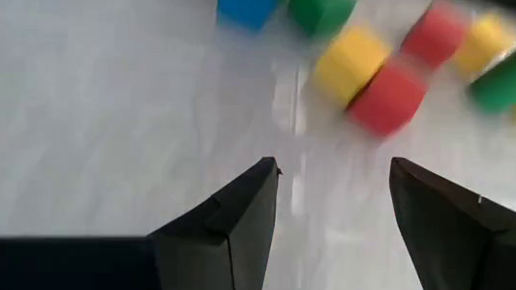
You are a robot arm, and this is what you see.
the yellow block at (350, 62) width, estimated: 30 mm.
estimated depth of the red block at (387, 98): 171 mm.
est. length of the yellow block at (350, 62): 45 mm.
